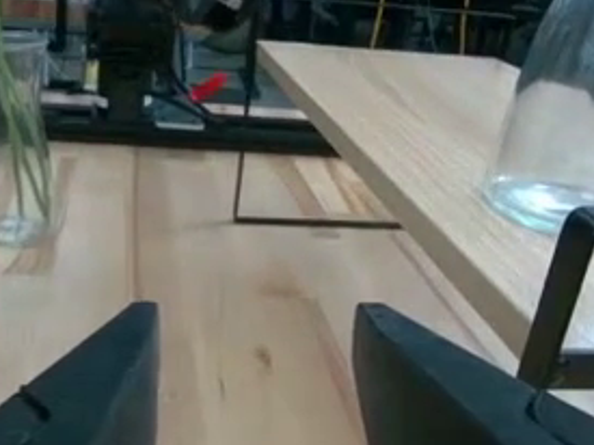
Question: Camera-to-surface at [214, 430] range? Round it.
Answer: The depth is 35 centimetres.

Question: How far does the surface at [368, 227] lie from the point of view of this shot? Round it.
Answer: About 60 centimetres.

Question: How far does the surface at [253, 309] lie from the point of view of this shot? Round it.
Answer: Roughly 45 centimetres from the viewpoint.

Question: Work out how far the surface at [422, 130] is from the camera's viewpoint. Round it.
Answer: Looks like 36 centimetres.

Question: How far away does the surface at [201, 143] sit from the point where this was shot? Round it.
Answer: 72 centimetres from the camera.

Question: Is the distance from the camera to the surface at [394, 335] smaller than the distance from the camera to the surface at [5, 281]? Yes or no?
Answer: yes

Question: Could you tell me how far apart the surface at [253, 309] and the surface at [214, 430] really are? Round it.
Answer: That's roughly 12 centimetres.

